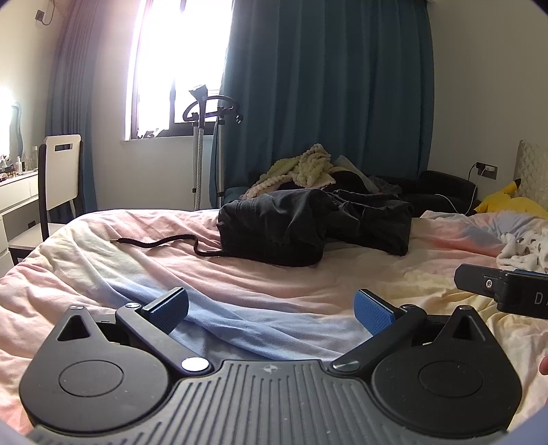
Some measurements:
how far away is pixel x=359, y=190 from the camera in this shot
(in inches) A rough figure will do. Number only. 54
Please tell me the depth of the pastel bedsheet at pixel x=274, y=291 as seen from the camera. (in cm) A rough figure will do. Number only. 39
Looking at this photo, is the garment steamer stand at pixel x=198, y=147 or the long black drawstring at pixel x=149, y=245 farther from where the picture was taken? garment steamer stand
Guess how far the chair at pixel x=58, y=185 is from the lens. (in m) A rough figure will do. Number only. 0.90
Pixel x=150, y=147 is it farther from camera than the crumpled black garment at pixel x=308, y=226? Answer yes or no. yes
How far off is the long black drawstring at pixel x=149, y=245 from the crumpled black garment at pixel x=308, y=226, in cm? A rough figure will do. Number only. 31
